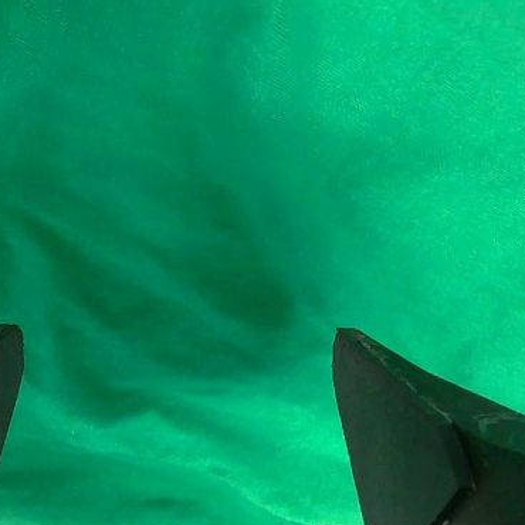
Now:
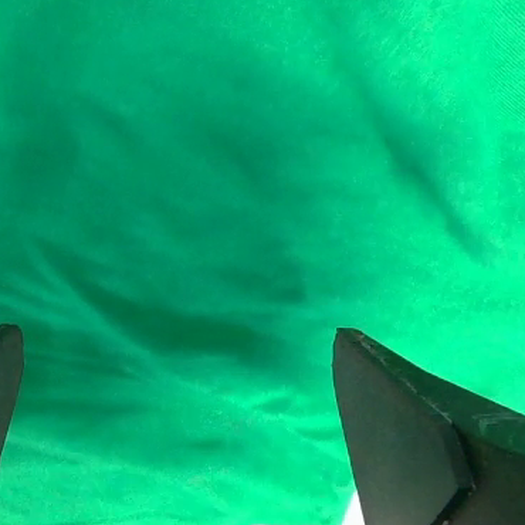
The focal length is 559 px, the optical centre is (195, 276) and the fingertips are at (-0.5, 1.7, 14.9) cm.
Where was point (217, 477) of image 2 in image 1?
out of view
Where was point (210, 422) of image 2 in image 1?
[172, 486]
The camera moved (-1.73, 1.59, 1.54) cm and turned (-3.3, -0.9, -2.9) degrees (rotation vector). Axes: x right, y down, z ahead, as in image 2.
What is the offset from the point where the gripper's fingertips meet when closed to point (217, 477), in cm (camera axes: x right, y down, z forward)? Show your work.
Same point in image 1: out of view, so can't triangulate
Depth by eye ≈ 23.7 cm
Right of the camera = (x - centre x) · depth / focal length = (217 - 195) · 23.7 / 559 = 0.9 cm
Down from the camera = (y - centre y) · depth / focal length = (477 - 276) · 23.7 / 559 = 8.5 cm
Offset = (right, down, depth) - fingertips = (0.9, 8.5, 23.7) - (-0.5, 1.7, 14.9) = (1.4, 6.8, 8.8) cm
Between the fingers? no
